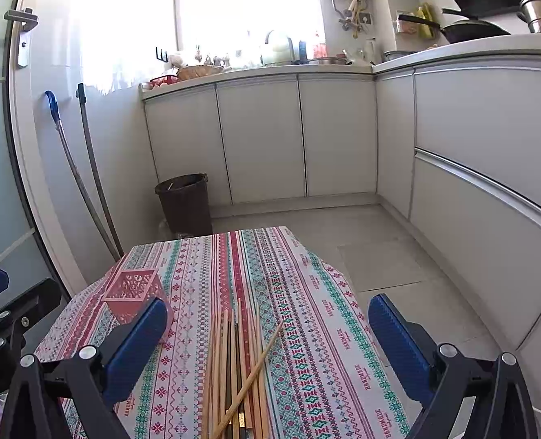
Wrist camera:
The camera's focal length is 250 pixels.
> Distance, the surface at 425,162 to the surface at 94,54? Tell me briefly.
The direct distance between the surface at 425,162 and the surface at 94,54 works out to 1361mm.
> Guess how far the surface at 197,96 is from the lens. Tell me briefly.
Measured from the camera, the surface at 197,96 is 1115mm away.
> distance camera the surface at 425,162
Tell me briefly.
Looking through the camera, the surface at 425,162 is about 788mm away.
